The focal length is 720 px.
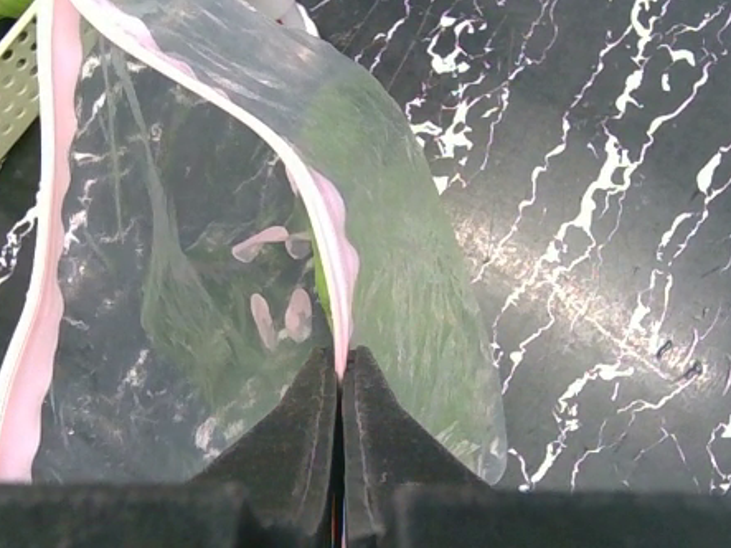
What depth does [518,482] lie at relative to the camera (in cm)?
44.9

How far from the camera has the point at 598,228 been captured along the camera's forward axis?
457mm

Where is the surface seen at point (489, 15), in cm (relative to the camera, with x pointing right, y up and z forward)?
(8.2, 17.2, 47.7)

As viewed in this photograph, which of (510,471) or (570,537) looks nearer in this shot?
(570,537)

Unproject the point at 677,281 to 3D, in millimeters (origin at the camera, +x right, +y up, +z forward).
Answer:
(194, -5, 449)

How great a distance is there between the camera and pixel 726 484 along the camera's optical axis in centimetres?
43.5

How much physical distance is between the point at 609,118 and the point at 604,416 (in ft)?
0.622

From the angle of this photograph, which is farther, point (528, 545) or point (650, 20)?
point (650, 20)

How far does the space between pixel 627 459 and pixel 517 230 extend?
15.7 centimetres

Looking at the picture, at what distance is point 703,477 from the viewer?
43.7 centimetres

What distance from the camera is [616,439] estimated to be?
0.445 m

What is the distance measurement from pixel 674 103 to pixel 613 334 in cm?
15.3

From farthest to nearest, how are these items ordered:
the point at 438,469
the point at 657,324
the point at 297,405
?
the point at 657,324
the point at 297,405
the point at 438,469

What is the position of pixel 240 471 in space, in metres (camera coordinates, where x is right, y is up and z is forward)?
(-0.015, -0.023, 0.084)

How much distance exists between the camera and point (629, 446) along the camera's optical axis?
1.455 feet

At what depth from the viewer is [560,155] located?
1.522 feet

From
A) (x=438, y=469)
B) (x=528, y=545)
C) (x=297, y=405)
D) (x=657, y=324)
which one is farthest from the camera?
(x=657, y=324)

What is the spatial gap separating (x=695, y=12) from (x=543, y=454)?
29.9 centimetres

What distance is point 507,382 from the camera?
0.455 metres

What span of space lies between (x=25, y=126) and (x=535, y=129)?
355mm

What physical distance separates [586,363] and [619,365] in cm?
2.0

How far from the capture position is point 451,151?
472 mm

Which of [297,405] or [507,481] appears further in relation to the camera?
[507,481]
